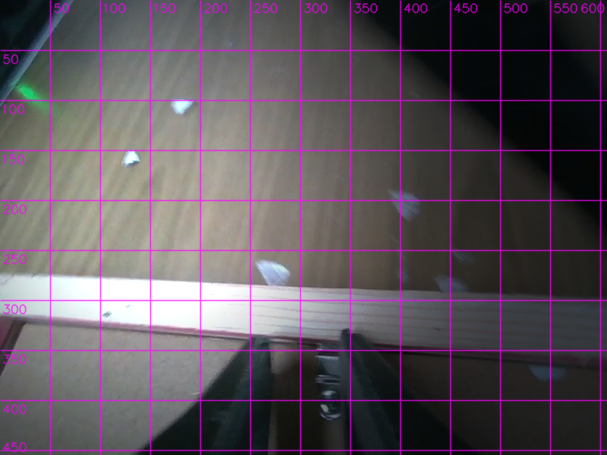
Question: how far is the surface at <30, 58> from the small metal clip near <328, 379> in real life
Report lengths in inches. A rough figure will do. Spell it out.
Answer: Eleven inches.

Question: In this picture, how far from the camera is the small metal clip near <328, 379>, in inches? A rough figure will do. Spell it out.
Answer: Four inches.

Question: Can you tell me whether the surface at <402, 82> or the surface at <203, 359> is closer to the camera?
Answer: The surface at <203, 359>.

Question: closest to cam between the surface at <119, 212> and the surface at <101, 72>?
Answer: The surface at <119, 212>.

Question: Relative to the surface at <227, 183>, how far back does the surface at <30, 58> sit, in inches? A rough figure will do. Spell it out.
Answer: Four inches.

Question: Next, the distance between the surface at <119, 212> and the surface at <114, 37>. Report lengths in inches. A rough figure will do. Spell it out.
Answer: Six inches.

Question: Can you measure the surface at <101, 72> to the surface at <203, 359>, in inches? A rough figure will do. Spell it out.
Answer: Seven inches.

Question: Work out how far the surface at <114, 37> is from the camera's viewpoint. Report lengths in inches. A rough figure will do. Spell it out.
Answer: Nine inches.

